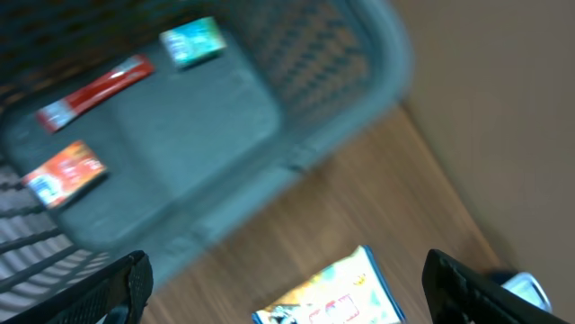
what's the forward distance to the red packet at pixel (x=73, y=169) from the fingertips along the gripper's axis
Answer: 25.8 centimeters
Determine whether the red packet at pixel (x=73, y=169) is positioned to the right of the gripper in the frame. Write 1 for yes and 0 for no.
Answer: 0
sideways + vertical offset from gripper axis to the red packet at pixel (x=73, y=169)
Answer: left: 27.6 centimeters / down: 9.9 centimeters
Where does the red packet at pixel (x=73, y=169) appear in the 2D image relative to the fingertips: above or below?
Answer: above
